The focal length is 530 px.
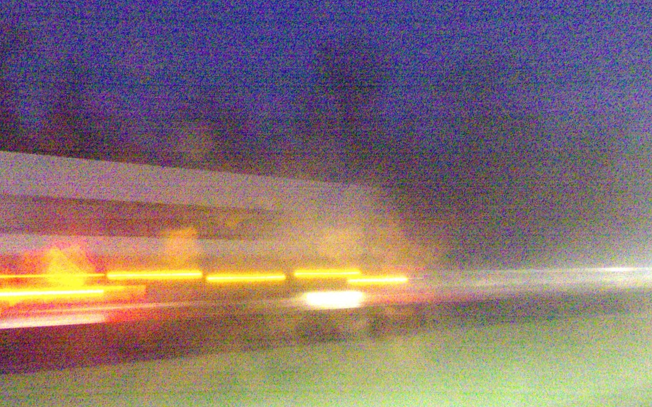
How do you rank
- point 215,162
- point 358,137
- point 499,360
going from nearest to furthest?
point 499,360, point 215,162, point 358,137

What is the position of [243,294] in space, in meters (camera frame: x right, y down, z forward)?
(-2.52, 2.69, 15.85)

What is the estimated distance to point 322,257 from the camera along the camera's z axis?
17.5m

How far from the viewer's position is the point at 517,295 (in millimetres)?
6608

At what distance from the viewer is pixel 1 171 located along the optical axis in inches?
498

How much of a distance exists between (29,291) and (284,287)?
716 centimetres

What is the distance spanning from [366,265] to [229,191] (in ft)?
18.3

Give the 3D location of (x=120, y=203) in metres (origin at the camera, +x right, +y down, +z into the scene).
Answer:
(-5.58, 0.01, 14.08)

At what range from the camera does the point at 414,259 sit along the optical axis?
19.1 m

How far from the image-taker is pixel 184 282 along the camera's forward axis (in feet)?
48.8

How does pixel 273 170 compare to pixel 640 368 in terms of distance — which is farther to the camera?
pixel 273 170

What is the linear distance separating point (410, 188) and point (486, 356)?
639 inches

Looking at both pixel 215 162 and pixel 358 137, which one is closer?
pixel 215 162

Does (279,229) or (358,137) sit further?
(358,137)

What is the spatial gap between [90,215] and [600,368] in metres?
12.6

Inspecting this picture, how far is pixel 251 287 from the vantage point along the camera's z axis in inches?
629

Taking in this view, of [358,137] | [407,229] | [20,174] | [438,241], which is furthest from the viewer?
[358,137]

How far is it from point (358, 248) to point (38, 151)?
10.2 metres

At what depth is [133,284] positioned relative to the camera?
552 inches

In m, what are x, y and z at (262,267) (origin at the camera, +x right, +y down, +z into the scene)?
(-1.97, 1.92, 16.21)

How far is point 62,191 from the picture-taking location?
43.7 feet

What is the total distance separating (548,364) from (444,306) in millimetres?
2266

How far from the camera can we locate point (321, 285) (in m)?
17.4
